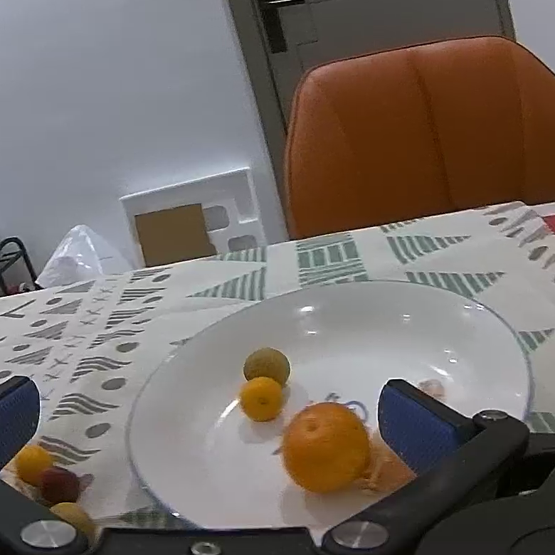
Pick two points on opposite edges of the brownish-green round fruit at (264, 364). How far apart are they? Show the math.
Actual size ≈ 2.7 cm
Endpoints: (245, 361), (289, 369)
Apparent size = √((289 - 245)² + (369 - 361)²) = 45 px
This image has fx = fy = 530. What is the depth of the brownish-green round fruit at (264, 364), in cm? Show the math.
Depth = focal length · actual size / apparent size = 530 · 2.7 / 45 = 31.8 cm
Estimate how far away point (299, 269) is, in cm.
47.1
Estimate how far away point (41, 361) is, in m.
0.44
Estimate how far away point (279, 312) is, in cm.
34.3
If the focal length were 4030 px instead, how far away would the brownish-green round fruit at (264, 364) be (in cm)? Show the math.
Depth = focal length · actual size / apparent size = 4030 · 2.7 / 45 = 241.8 cm
